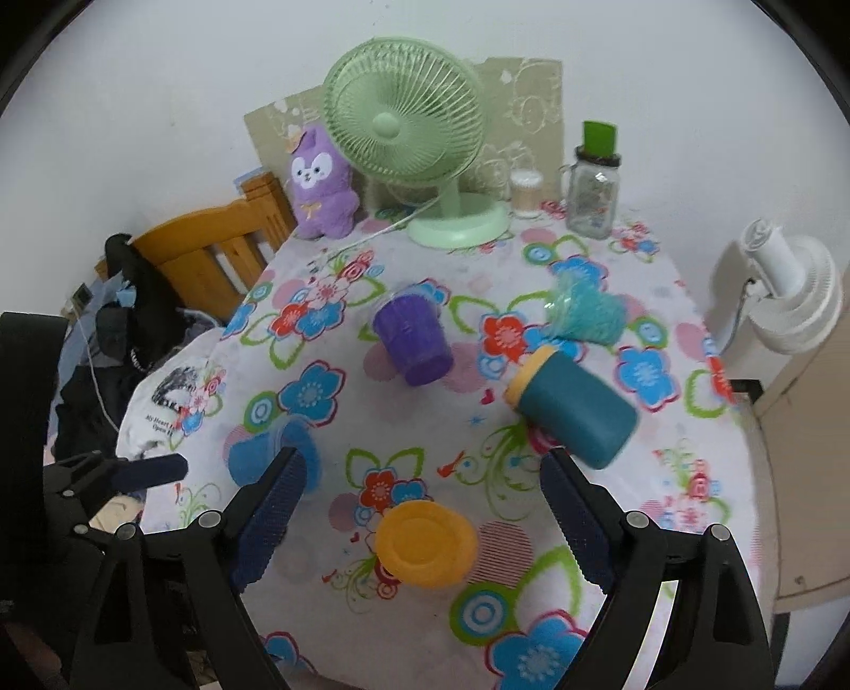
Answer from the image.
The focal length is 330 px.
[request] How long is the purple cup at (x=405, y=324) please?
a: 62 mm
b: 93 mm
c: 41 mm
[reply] b: 93 mm
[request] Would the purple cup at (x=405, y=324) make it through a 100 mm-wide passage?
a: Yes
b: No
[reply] a: Yes
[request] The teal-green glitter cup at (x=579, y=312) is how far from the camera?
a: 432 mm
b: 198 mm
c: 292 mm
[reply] c: 292 mm
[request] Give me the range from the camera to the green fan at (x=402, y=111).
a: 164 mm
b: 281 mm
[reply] b: 281 mm
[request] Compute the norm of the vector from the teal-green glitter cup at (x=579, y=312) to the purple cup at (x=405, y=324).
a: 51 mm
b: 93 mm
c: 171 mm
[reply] c: 171 mm
